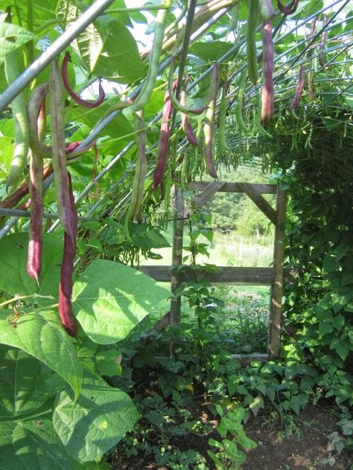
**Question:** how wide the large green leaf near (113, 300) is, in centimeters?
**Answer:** 9 cm

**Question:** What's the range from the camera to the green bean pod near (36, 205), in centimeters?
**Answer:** 62 cm

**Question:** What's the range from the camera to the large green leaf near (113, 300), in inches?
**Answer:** 26 in

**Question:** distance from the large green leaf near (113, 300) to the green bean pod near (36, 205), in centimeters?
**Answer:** 12 cm

